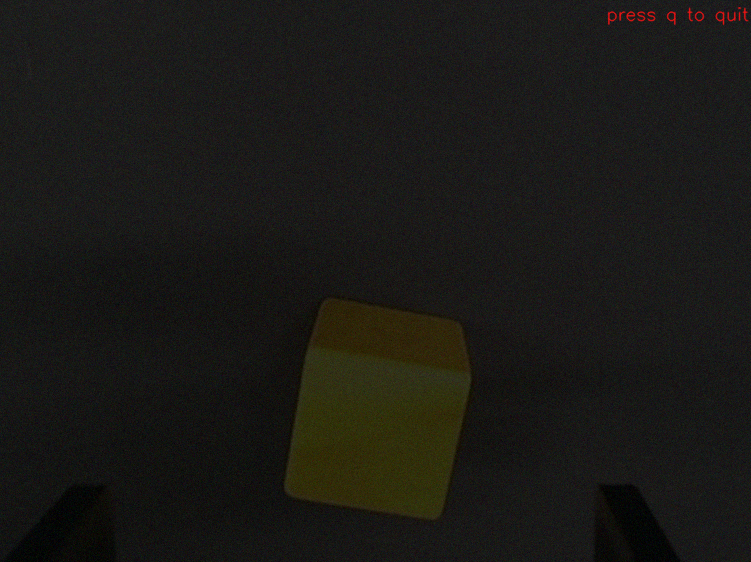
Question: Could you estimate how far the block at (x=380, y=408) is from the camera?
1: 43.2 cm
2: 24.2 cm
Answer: 2

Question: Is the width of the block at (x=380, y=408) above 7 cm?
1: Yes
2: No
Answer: 2

